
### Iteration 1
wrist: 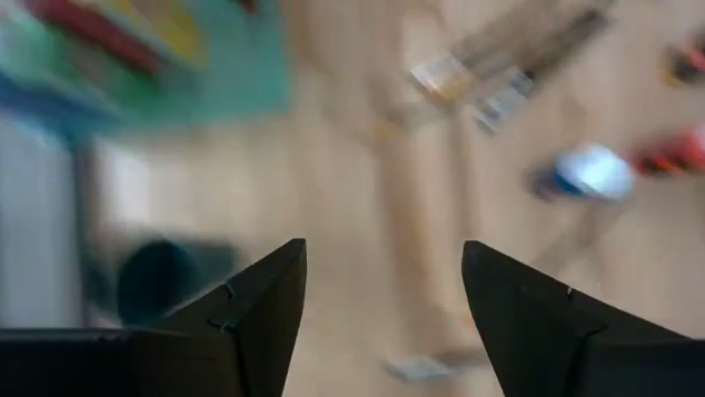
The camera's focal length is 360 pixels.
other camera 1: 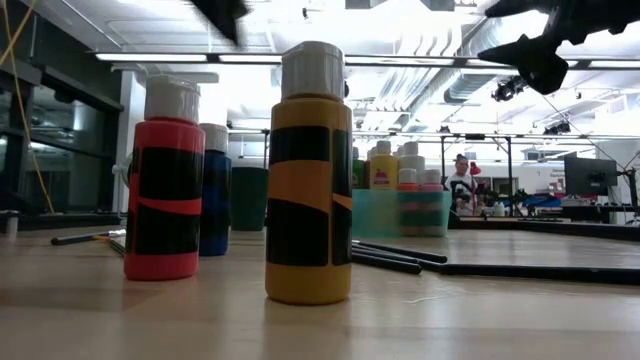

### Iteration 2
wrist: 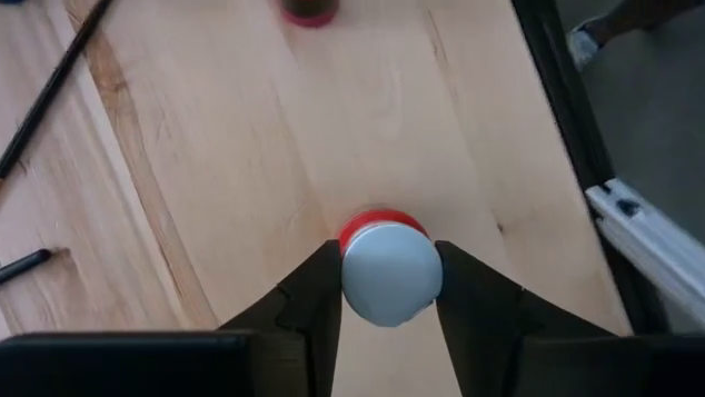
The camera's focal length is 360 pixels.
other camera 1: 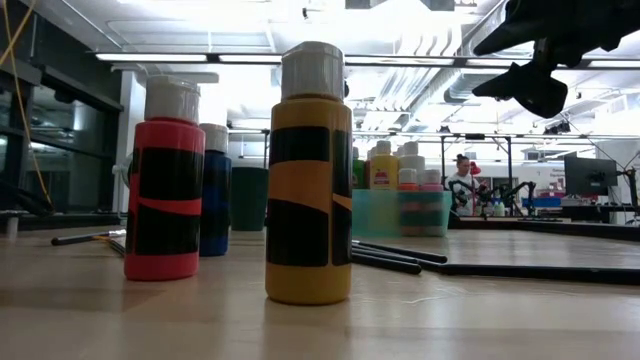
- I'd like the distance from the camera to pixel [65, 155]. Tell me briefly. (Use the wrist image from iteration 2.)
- The distance from the camera to pixel [65, 155] is 0.190 m.
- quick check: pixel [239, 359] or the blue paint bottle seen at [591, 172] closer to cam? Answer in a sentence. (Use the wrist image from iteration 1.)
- Depth-wise, of pixel [239, 359] and the blue paint bottle seen at [591, 172], the nearer is pixel [239, 359].
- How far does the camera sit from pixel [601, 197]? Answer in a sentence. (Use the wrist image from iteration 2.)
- From the look of it, pixel [601, 197] is 0.204 m from the camera.
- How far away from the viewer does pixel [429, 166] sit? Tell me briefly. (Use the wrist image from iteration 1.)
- The camera's distance to pixel [429, 166] comes out to 0.345 m.
